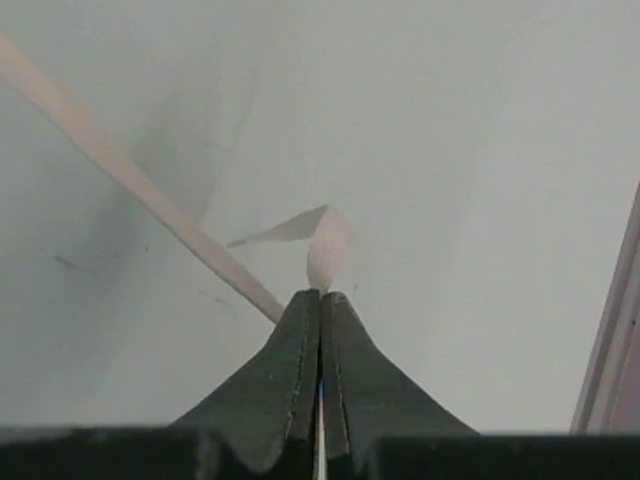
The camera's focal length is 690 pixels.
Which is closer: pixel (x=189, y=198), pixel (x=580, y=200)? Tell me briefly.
Between pixel (x=580, y=200) and pixel (x=189, y=198), the nearer to the camera turns out to be pixel (x=189, y=198).

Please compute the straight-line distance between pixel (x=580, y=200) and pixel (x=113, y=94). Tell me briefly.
Straight-line distance, pixel (x=580, y=200) to pixel (x=113, y=94): 10.0 in.

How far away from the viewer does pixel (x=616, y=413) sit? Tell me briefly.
In this image, the depth of pixel (x=616, y=413) is roughly 16.8 in.

